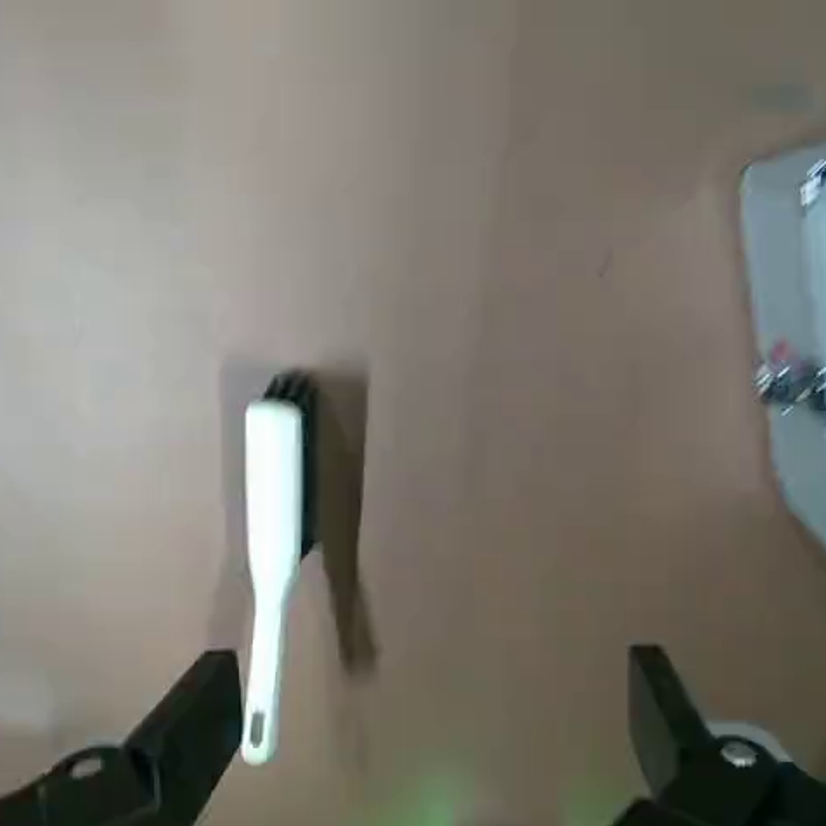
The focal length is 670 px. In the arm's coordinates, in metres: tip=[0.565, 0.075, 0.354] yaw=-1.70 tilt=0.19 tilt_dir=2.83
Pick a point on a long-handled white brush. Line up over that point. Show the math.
Long-handled white brush: at (279, 419)
Where the gripper would land: (482, 352)
Error right in the picture ≈ -0.137 m
Error up in the picture ≈ -0.036 m
Picture right, in the arm's axes = (cos(yaw), sin(yaw)) = (cos(-1.70), sin(-1.70)) = (-0.129, -0.992)
Picture up, in the arm's axes = (-sin(yaw), cos(yaw)) = (0.992, -0.129)
Move = error right × picture right + error up × picture up = -0.137 × (-0.129, -0.992) + (-0.036) × (0.992, -0.129) = (-0.018, 0.141) m
Goal = tip + move = (0.565, 0.075) + (-0.018, 0.141) = (0.547, 0.216) m
Distance to move = √((-0.018)² + 0.141²) = 0.142 m
Lined up already (within 0.02 m)? 0.142 ≥ 0.02, so no
